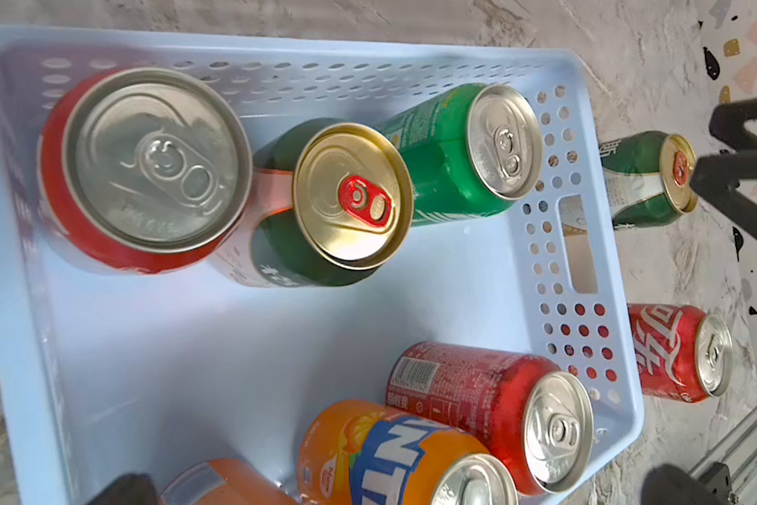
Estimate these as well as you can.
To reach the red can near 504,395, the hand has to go right.
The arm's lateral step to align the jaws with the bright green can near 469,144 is 33 mm to the right.
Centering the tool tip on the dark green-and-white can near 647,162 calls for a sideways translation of 169 mm to the right.
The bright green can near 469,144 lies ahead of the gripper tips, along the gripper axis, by 159 mm.
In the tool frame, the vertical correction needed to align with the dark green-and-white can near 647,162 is 38 mm down.
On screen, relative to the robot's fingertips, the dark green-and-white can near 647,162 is higher.
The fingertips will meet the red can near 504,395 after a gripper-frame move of 52 mm to the right, 99 mm down and 119 mm forward.
